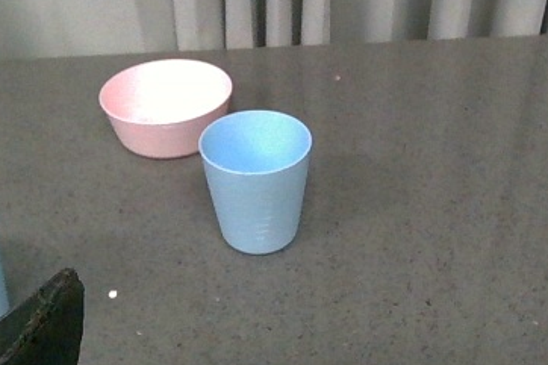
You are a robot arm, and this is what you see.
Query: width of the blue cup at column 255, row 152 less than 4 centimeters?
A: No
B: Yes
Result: A: No
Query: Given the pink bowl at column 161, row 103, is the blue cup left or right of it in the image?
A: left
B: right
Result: B: right
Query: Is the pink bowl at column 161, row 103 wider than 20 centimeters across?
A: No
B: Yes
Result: A: No
